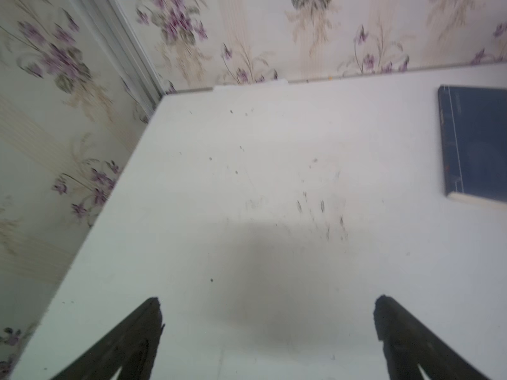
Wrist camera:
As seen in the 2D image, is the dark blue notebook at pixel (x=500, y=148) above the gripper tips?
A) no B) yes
B

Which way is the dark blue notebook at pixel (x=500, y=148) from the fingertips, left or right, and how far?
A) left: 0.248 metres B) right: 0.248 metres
B

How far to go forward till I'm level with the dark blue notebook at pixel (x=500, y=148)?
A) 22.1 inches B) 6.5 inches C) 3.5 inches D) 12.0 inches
B

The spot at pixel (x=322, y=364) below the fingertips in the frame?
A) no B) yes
B

